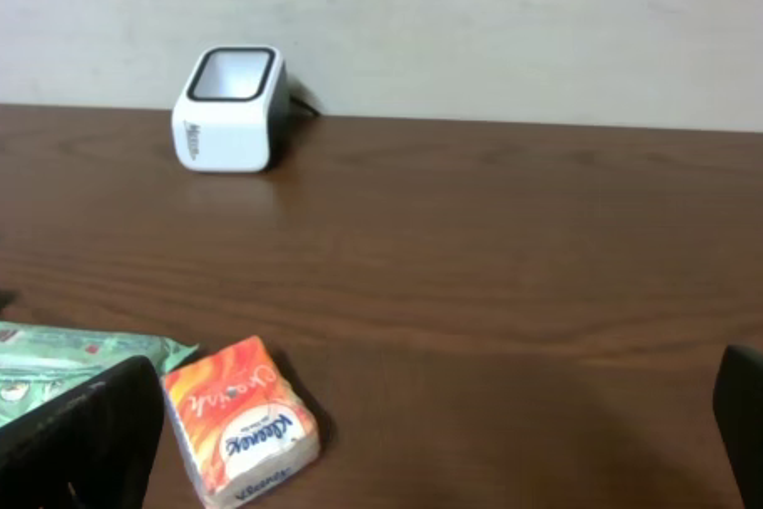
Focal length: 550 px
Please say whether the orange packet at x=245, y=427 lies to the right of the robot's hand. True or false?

false

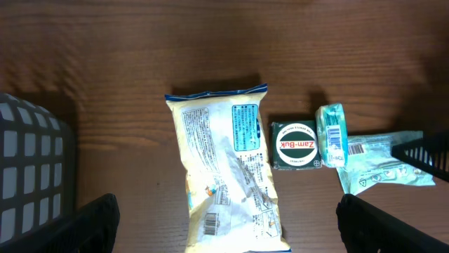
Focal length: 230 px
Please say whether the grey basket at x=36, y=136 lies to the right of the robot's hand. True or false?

false

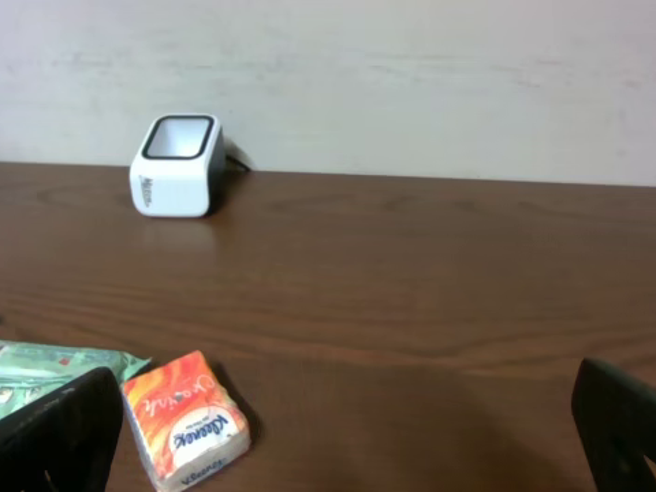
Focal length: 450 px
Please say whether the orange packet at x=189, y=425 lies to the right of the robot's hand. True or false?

false

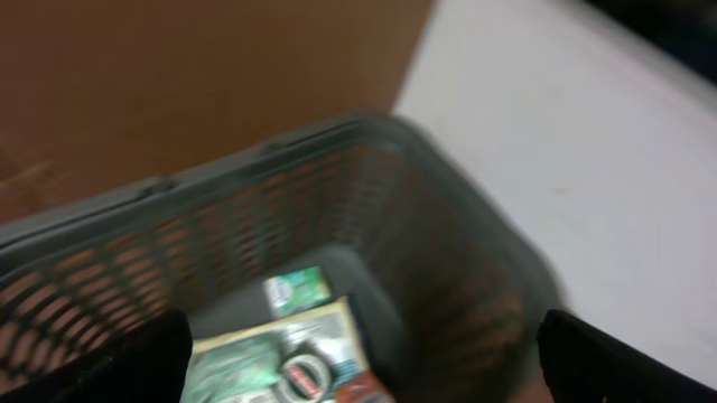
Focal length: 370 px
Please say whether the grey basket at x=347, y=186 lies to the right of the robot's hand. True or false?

false

